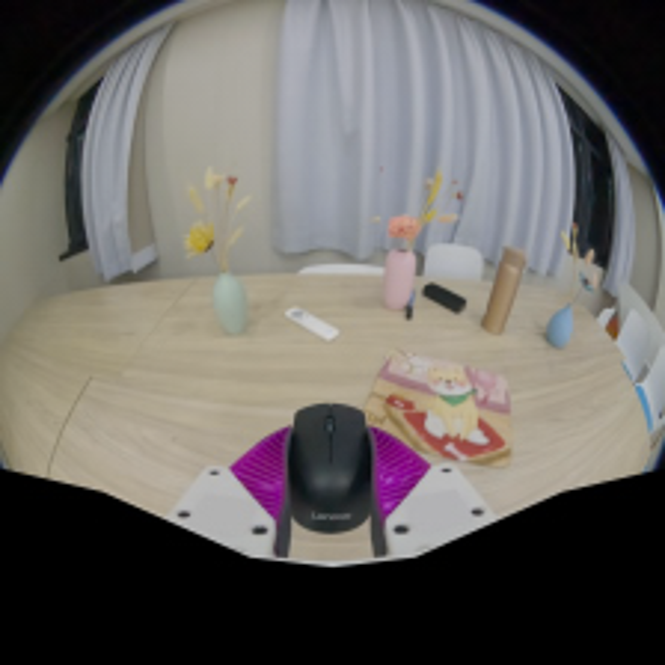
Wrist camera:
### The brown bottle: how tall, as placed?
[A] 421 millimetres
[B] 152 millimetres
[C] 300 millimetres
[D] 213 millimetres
[D] 213 millimetres

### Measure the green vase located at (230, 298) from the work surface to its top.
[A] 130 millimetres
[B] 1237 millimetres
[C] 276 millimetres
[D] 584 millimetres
[A] 130 millimetres

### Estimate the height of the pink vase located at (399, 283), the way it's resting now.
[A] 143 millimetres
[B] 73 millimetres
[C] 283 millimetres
[A] 143 millimetres

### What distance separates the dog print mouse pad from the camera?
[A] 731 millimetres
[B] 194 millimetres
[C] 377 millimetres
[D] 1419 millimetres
[C] 377 millimetres

